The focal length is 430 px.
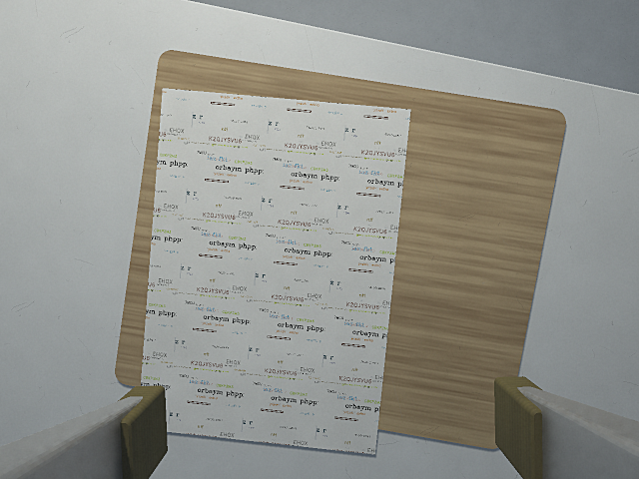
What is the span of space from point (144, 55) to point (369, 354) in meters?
0.320

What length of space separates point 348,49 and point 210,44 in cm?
11.7

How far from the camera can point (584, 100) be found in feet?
1.176

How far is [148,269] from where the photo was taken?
376 millimetres

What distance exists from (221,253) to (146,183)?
88mm

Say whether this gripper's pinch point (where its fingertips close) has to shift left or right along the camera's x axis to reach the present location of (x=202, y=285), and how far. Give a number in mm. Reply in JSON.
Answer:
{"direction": "left", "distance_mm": 104}

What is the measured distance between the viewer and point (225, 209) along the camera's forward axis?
0.370 metres

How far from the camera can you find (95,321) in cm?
38.2

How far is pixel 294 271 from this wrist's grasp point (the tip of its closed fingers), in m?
0.247

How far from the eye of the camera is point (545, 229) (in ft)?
1.189

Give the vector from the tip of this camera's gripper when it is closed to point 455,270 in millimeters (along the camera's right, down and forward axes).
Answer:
(112, -25, 240)

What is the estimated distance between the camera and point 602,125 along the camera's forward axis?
359 mm

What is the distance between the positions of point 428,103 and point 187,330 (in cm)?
28.2

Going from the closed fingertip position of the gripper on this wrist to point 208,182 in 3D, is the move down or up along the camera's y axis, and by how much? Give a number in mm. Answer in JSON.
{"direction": "up", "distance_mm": 100}

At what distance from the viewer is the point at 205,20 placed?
1.200 feet

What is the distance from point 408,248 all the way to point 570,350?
163mm

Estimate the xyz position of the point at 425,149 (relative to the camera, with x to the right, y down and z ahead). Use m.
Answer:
(0.089, -0.076, 0.362)

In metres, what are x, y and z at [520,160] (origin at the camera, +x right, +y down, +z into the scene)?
(0.167, -0.066, 0.360)

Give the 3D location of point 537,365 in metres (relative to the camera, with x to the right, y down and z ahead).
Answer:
(0.186, 0.108, 0.370)

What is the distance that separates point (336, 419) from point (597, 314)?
0.239 meters

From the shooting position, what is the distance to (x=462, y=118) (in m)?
0.360

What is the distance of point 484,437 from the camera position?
1.223 ft
